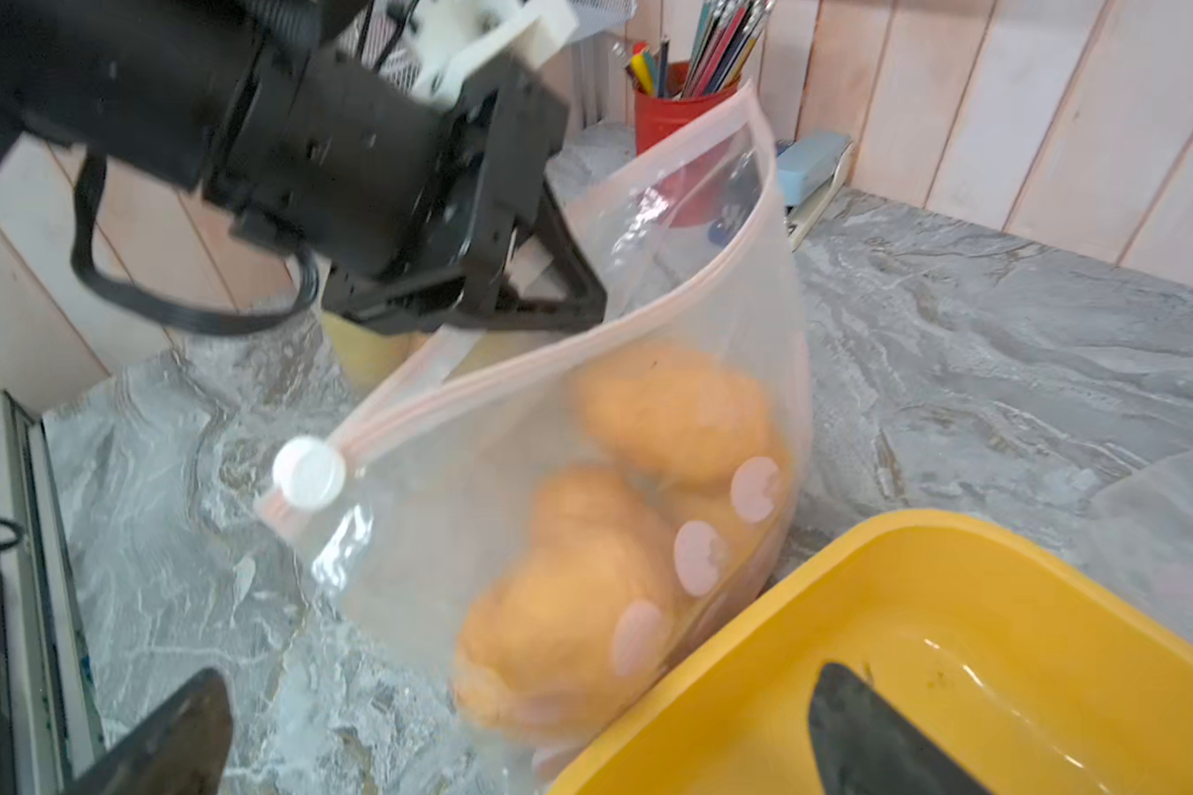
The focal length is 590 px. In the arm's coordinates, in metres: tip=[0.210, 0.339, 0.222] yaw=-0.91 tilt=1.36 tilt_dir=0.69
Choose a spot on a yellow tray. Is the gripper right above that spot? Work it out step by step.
Yellow tray: pixel (1168, 775)
Going straight down, the gripper lands: below the image
Gap right in the image ≈ 0.215 m
Gap up in the image ≈ 0.042 m
Image right, in the arm's axes = (cos(yaw), sin(yaw)) = (cos(-0.91), sin(-0.91)) = (0.614, -0.790)
Image up, in the arm's axes = (-sin(yaw), cos(yaw)) = (0.790, 0.614)
Move = gap right × image right + gap up × image up = 0.215 × (0.614, -0.790) + 0.042 × (0.790, 0.614) = (0.165, -0.144) m
Goal = tip + move = (0.210, 0.339) + (0.165, -0.144) = (0.375, 0.195) m
Length of the move = √(0.165² + (-0.144)²) = 0.219 m
Lined up (within 0.02 m)? 0.219 ≥ 0.02, so no
